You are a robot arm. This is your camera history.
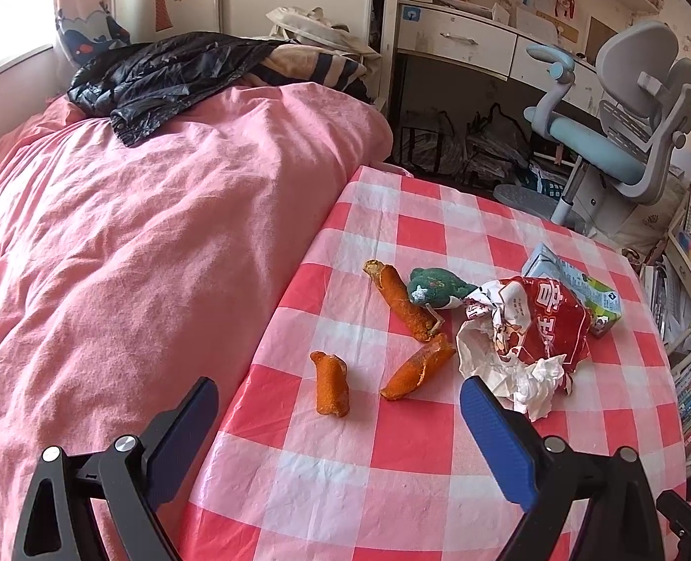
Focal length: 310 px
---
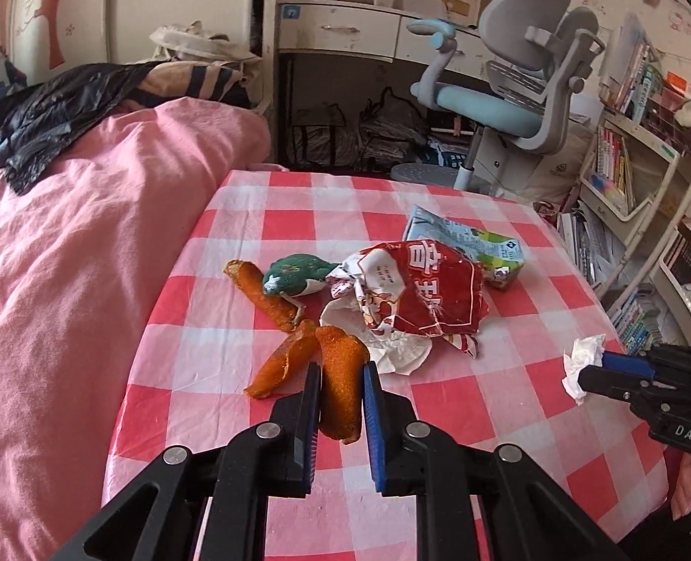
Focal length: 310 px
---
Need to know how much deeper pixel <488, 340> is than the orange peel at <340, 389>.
About 14.7 cm.

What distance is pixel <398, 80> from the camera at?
136.1 cm or so.

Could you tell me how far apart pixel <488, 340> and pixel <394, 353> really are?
I'd say 9.7 cm.

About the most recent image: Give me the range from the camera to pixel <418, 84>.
Approximately 71.5 cm.

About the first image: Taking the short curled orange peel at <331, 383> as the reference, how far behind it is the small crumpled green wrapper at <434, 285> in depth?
About 4.3 cm further away.

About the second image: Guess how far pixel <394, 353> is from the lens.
About 21.9 cm.

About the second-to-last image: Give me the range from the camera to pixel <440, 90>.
I'd estimate 132.5 cm.

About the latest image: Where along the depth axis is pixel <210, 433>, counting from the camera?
About 16.4 cm from the camera.

